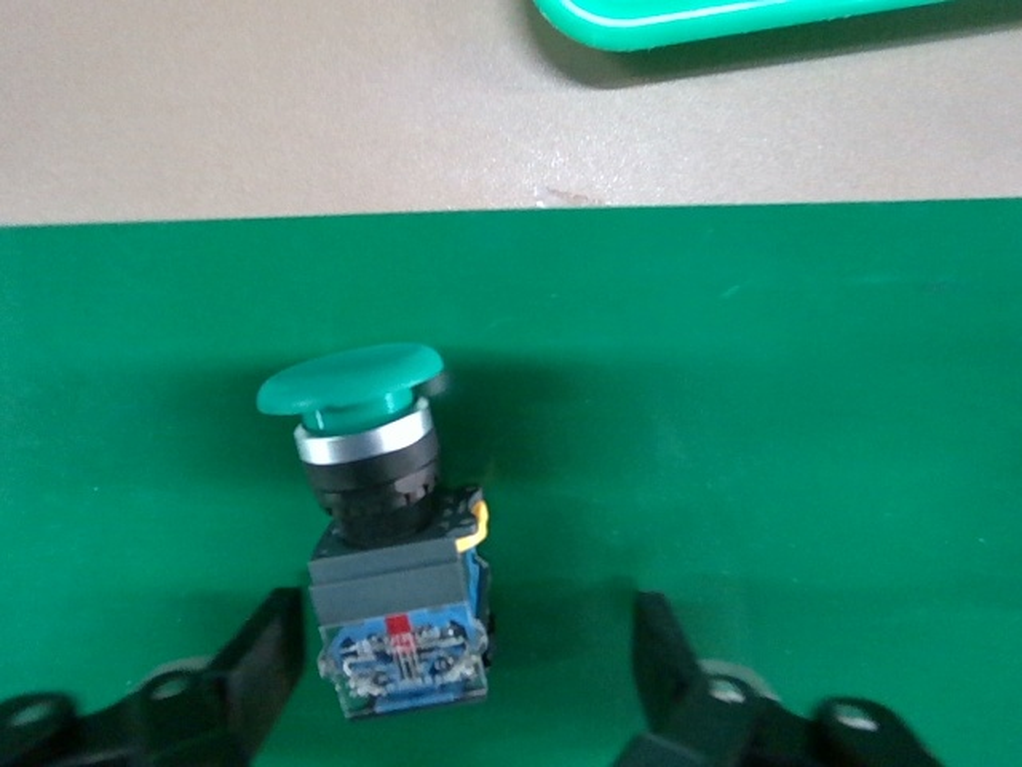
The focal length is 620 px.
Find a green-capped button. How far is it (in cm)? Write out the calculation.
Position in the image: (345, 392)
Edge pixels: (260, 411), (441, 371)
Size in pixels = sqrt((441 - 260)^2 + (411 - 371)^2) = 185 px
Physical size ≈ 3.7 cm
Depth = focal length * physical size / size in pixels = 620 * 3.7 / 185 = 12.4 cm
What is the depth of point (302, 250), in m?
0.140
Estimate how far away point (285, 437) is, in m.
0.146
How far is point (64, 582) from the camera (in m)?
0.152
